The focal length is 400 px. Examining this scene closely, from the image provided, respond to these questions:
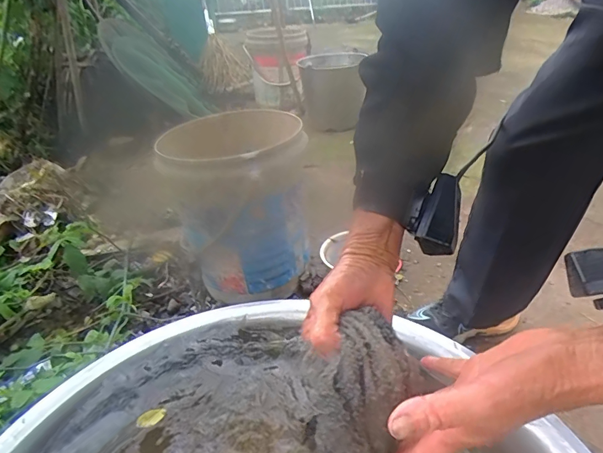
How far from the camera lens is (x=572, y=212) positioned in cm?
51.9

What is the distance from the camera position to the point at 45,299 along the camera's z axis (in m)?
0.925

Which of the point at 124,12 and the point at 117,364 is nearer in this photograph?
the point at 117,364

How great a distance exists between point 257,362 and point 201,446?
0.126 metres

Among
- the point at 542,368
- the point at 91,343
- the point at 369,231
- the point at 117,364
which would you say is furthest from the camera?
the point at 91,343

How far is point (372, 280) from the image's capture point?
328 mm

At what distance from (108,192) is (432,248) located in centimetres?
132.6

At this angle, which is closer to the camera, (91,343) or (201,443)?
(201,443)

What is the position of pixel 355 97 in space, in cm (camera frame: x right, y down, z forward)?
(25.5, -61.3, 192.0)

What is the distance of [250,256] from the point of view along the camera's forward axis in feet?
2.602

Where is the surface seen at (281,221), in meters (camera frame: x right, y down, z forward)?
(-0.039, -0.010, 0.793)

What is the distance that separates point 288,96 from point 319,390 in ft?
6.388

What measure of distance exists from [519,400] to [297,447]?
0.319m

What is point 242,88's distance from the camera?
2.346m

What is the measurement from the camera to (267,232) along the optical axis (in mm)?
781

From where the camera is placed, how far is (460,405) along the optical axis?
0.232 m

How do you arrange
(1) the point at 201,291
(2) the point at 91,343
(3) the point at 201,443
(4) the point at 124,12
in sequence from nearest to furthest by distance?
(3) the point at 201,443 → (2) the point at 91,343 → (1) the point at 201,291 → (4) the point at 124,12

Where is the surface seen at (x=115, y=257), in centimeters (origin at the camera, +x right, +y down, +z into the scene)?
(-47.9, 7.9, 104.3)

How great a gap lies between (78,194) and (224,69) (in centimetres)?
143.3

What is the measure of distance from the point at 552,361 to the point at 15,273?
975 mm

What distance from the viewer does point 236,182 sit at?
0.686 meters

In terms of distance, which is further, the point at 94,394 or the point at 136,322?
the point at 136,322

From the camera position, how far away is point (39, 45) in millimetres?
1895
